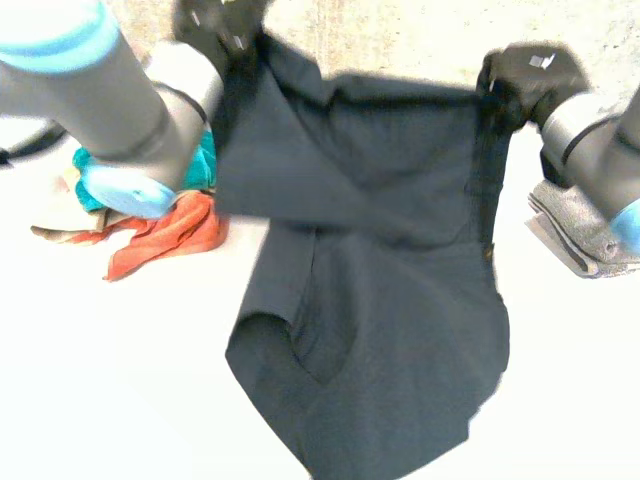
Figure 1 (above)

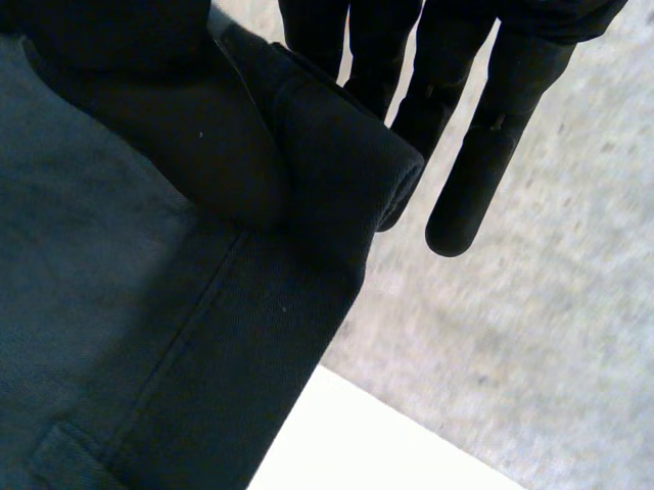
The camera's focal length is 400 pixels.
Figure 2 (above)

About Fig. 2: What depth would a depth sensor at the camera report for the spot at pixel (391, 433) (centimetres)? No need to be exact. 54 centimeters
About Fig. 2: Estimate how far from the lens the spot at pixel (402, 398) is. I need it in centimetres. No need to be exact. 59 centimeters
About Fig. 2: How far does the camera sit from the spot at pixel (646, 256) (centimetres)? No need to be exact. 49 centimeters
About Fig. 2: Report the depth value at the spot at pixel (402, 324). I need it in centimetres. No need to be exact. 58 centimeters
